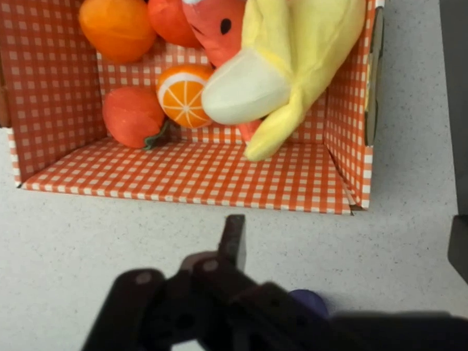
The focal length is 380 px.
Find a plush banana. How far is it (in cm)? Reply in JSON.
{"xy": [302, 30], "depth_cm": 22.3}
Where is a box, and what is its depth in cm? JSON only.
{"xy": [53, 78], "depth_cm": 30.4}
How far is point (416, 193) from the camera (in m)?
0.354
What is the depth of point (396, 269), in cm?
37.8
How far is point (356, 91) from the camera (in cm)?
25.8
